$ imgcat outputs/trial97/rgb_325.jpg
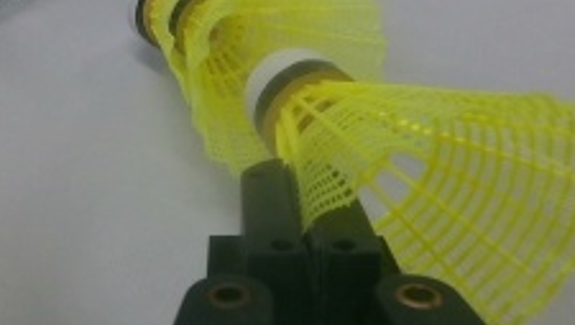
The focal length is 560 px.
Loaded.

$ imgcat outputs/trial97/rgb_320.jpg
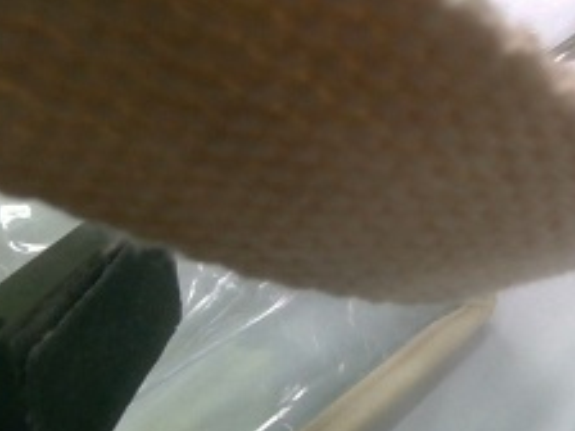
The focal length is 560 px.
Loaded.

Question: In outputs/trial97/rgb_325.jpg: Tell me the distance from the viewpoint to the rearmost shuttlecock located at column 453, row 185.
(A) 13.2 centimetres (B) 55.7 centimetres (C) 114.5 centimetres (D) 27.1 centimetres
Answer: A

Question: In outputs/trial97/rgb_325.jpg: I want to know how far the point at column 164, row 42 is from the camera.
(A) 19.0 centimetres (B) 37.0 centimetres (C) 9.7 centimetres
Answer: A

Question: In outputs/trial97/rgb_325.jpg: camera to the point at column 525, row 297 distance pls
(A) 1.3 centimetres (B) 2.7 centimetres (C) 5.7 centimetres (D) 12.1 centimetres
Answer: D

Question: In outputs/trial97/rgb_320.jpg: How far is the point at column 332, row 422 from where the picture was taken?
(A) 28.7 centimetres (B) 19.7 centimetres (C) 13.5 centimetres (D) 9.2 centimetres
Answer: C

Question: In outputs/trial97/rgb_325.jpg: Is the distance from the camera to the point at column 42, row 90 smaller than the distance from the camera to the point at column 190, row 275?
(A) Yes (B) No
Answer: B

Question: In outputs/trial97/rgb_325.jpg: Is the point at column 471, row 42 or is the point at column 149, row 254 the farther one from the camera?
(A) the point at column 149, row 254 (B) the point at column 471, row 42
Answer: B

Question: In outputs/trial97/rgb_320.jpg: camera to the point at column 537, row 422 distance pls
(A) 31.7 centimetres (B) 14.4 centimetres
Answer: B

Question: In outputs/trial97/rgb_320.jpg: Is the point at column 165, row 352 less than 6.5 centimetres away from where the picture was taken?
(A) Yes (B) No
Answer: B

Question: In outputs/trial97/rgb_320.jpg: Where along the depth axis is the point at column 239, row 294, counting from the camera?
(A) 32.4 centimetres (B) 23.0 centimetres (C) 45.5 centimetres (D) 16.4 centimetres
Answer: D

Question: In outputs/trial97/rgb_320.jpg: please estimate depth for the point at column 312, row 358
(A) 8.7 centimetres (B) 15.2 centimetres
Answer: B

